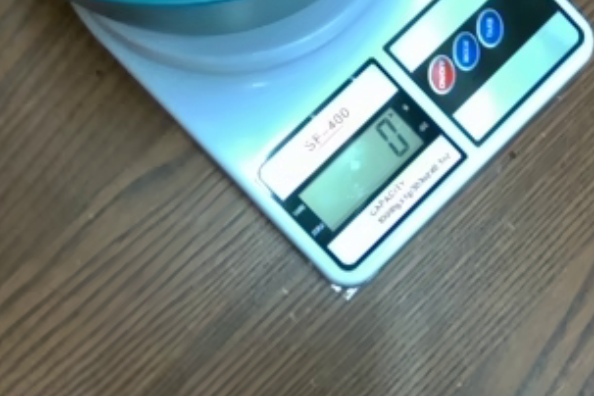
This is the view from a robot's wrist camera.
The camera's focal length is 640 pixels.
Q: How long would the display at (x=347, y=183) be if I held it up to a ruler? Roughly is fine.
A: About 0.05 m.
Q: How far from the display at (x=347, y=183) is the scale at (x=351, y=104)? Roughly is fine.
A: Around 0.03 m, point to point.
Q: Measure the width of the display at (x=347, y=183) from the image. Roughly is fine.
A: I'd put it at 0.02 m.
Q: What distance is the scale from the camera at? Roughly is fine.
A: 0.26 m.
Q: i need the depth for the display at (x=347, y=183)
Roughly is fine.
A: The camera is 0.25 m from the display at (x=347, y=183).
